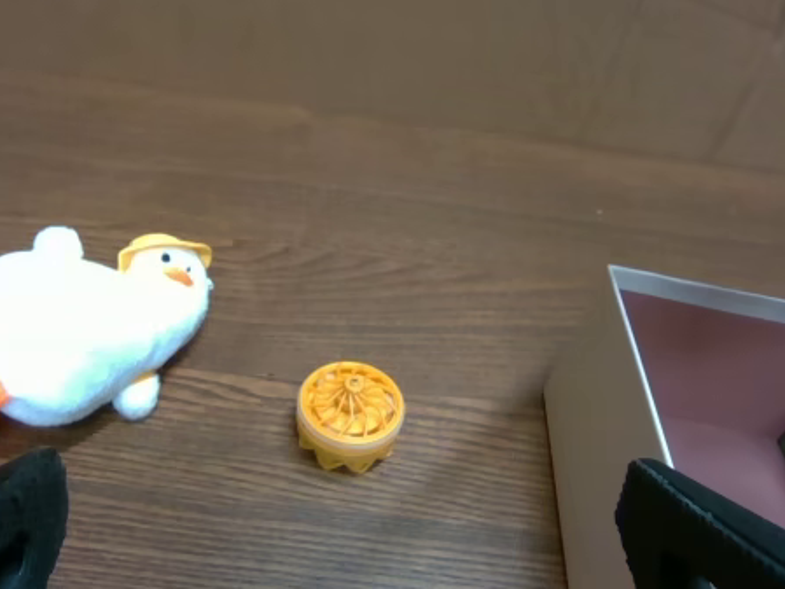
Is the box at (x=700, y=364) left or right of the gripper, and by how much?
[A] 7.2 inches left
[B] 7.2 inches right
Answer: B
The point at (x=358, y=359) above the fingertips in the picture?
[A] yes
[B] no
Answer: A
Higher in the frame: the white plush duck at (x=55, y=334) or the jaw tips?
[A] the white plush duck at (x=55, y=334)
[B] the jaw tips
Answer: A
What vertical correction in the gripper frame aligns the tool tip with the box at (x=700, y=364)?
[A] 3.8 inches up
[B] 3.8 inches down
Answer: B
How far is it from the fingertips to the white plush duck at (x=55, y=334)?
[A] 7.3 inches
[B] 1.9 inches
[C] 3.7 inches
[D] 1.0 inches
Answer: A
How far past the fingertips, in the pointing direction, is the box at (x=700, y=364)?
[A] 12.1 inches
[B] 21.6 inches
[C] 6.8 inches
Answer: C
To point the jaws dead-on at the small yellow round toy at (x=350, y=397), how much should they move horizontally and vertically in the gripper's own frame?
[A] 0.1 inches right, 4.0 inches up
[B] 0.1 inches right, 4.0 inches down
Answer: B
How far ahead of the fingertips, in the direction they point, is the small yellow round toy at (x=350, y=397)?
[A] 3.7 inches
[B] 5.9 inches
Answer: B
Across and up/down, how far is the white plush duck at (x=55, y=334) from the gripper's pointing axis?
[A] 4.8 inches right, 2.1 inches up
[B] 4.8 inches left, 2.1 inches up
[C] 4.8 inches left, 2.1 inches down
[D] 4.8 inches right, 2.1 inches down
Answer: C
